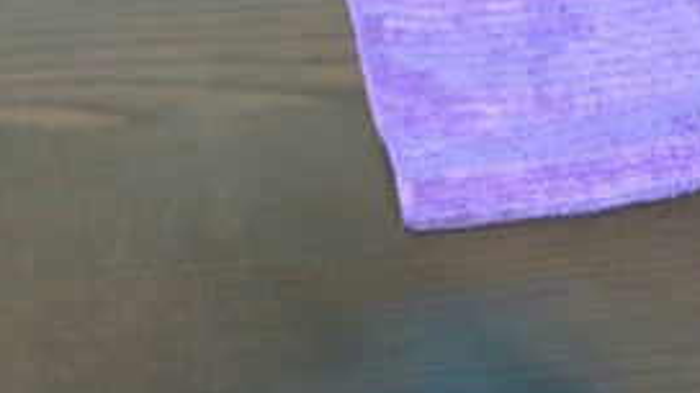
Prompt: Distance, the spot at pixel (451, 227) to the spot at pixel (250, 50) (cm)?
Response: 11.7 cm

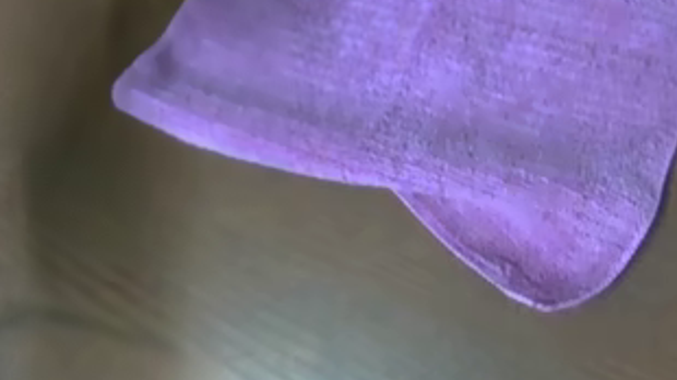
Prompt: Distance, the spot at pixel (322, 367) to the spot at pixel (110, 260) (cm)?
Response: 13.8 cm

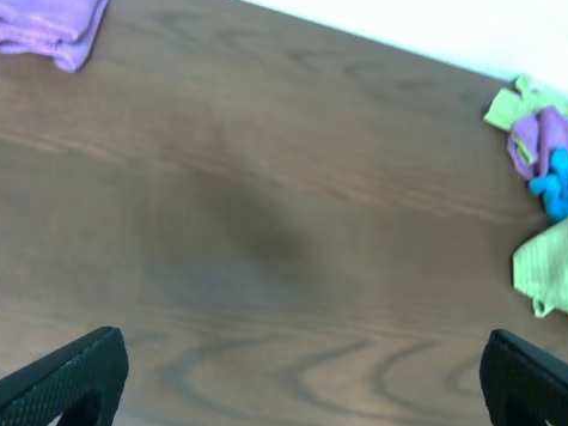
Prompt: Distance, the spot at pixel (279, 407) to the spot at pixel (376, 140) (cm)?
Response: 38.4 cm

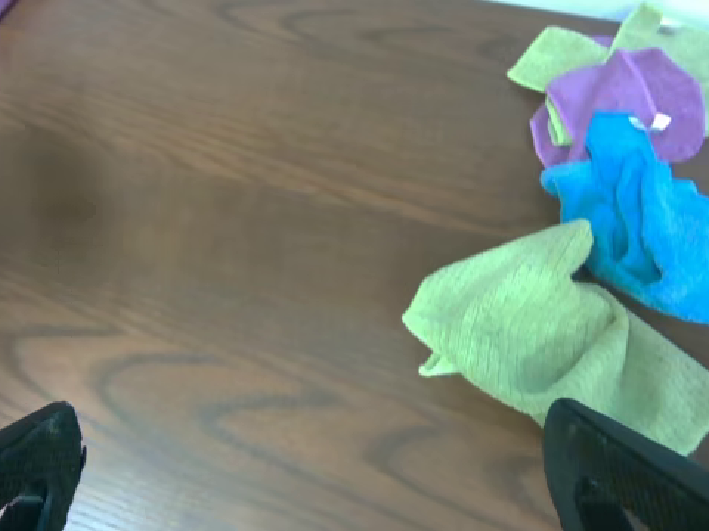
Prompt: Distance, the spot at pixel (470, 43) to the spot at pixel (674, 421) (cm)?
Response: 44.0 cm

